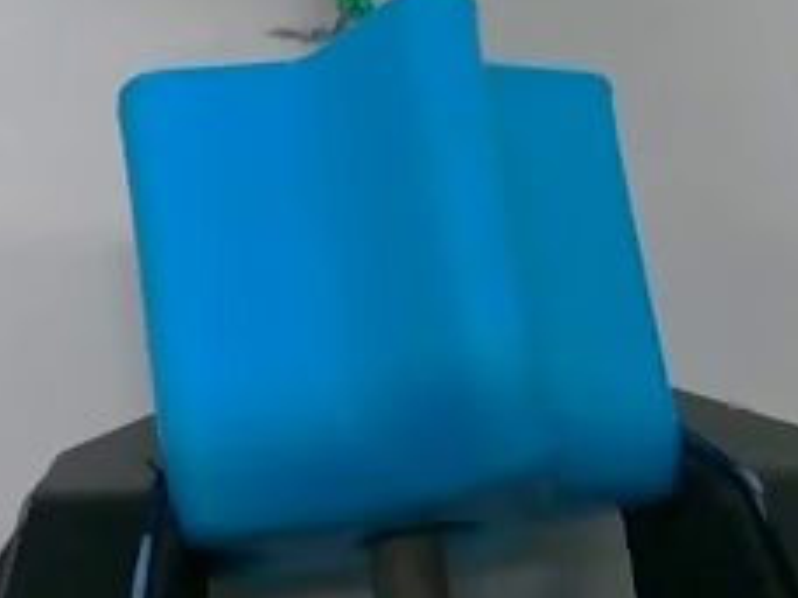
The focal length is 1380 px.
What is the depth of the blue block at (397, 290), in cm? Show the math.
True size ≈ 2.9 cm
Edges: (356, 27), (433, 521)
Size in pixels = √((433 - 356)² + (521 - 27)²) = 500 px
Depth = focal length × true size / size in pixels = 1380 × 2.9 / 500 = 8.0 cm
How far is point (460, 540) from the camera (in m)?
0.089
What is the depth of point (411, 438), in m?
0.074
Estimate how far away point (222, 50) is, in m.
0.113
